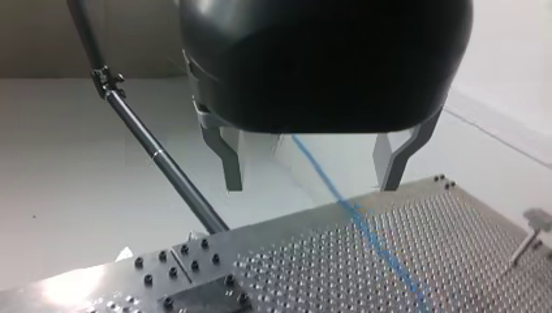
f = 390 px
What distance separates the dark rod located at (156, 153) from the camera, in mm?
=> About 729 mm.
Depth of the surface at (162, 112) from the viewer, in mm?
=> About 2299 mm.
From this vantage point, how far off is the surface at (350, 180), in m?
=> About 1.745 m.
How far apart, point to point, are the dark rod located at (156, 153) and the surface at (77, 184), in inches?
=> About 39.5 in.
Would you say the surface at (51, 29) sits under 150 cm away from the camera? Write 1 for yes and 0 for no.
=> 0
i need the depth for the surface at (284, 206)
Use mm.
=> About 1864 mm.
